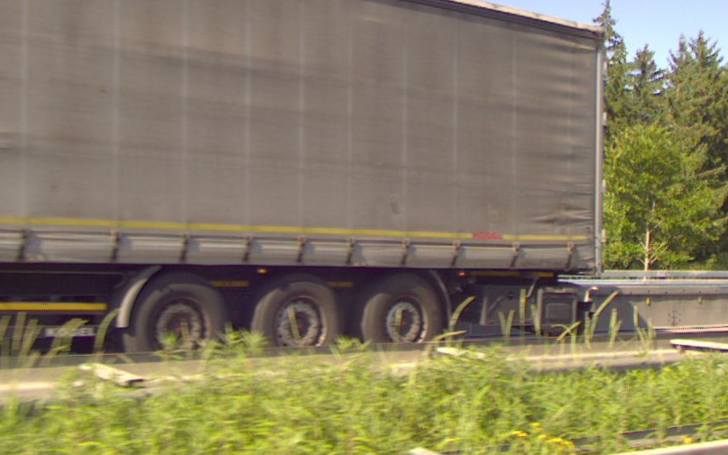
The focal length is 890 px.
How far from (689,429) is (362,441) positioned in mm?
1516

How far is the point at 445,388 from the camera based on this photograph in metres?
3.90

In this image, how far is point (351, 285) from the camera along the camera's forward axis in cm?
955

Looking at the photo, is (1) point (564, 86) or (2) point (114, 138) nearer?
(2) point (114, 138)

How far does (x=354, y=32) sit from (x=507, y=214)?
2.78 metres

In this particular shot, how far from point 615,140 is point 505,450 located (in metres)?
8.75

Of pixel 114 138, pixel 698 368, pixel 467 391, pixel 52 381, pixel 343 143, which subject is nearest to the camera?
pixel 52 381

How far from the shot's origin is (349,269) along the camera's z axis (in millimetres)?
9846

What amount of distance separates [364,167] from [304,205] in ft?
2.85

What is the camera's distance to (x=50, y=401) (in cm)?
312

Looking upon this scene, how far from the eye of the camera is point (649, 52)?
11.8 meters

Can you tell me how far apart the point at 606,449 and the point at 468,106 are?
274 inches

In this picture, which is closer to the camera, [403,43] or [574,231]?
[403,43]

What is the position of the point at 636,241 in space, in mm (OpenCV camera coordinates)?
(3477, 171, 11686)

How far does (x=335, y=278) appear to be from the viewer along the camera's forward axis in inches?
386

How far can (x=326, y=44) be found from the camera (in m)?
9.04

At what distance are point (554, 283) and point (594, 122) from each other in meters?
1.99

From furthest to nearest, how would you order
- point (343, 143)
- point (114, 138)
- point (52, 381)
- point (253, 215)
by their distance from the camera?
point (343, 143) > point (253, 215) > point (114, 138) > point (52, 381)

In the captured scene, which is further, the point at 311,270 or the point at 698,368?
the point at 311,270

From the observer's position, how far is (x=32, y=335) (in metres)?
3.09

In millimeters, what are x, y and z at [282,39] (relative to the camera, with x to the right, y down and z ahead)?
(-809, -1783, 8764)

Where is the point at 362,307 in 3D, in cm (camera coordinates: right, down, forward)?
(-2, 82, 940)

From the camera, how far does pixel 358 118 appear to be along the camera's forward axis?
925 cm
